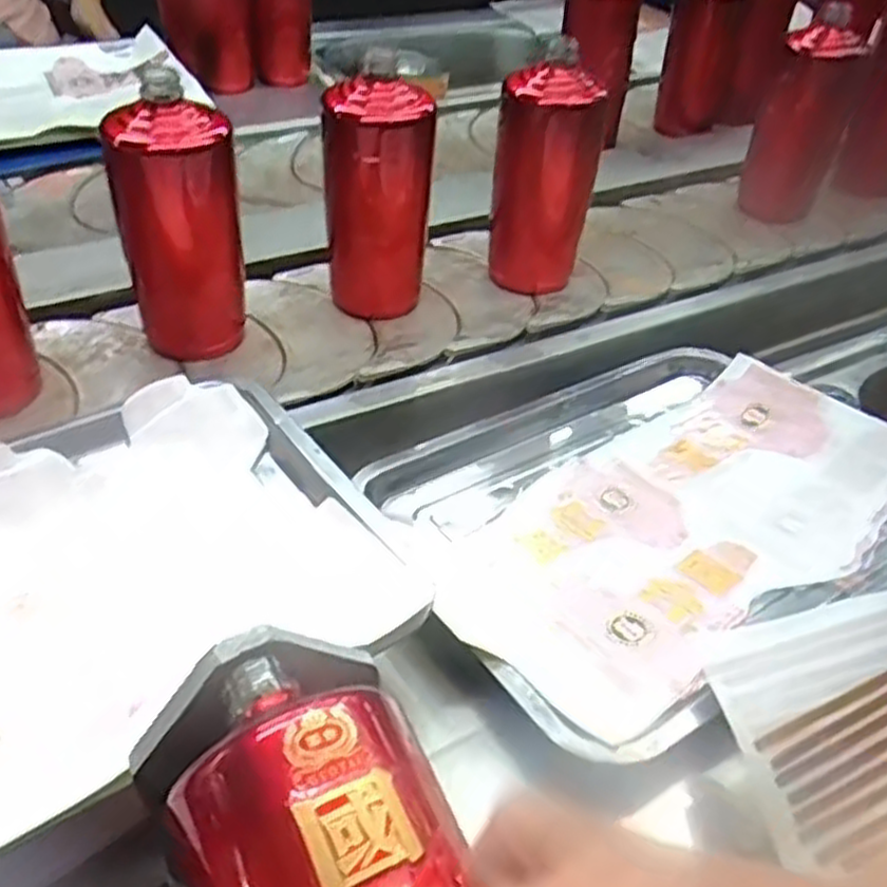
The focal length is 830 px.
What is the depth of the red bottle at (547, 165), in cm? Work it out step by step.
Opposite edges: (562, 35), (531, 295)
Physical size ≈ 22.4 cm
Apparent size = √((562 - 531)² + (295 - 35)²) = 262 px
Depth = focal length · physical size / apparent size = 830 · 22.4 / 262 = 71.0 cm
